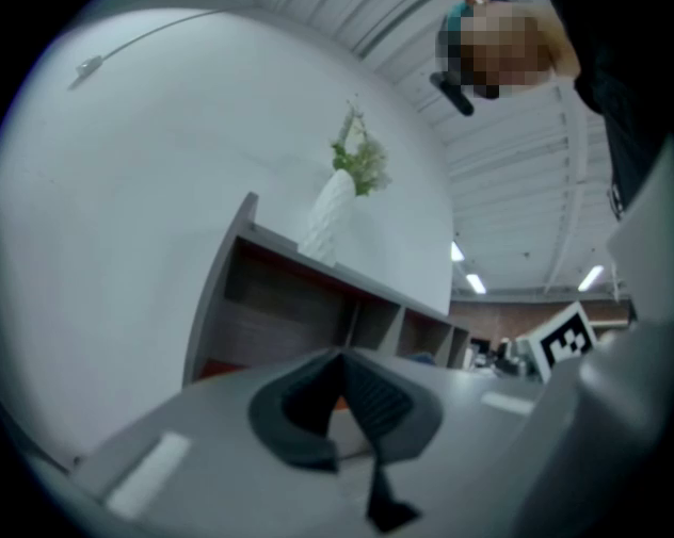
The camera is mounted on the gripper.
- Find a shelf. Give the pixel, then the depth in cm. Answer absent if you can't see it.
- (306, 307), 34 centimetres
